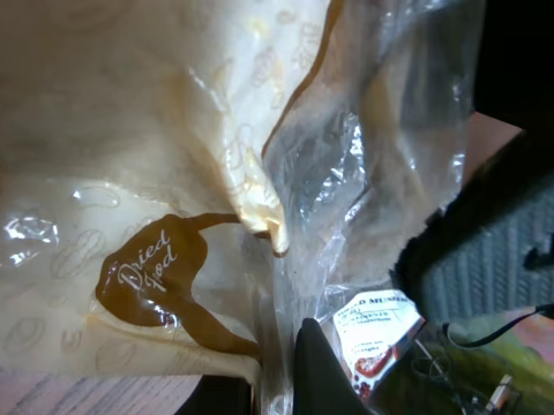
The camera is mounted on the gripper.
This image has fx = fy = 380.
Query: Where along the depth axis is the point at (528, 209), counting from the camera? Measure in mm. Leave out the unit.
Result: 47
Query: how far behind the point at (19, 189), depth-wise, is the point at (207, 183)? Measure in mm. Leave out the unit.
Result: 30
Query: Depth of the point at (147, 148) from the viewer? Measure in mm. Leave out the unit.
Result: 151
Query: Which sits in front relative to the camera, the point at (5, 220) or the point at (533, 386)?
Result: point at (5, 220)
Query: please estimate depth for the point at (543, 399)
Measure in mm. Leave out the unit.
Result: 1348
